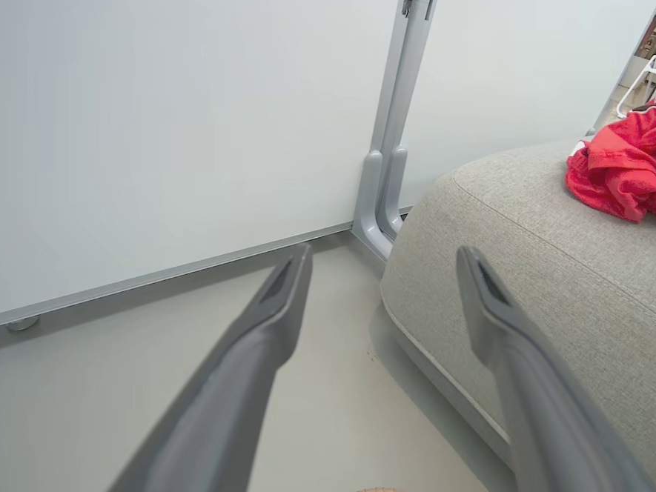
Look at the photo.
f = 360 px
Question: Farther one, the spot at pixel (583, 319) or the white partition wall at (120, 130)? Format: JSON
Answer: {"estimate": "white partition wall at (120, 130)"}

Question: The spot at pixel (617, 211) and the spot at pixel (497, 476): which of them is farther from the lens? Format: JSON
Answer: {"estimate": "spot at pixel (497, 476)"}

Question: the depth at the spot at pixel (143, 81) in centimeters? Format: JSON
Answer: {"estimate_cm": 41.9}

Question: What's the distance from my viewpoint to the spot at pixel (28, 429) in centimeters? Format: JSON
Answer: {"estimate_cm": 45.0}

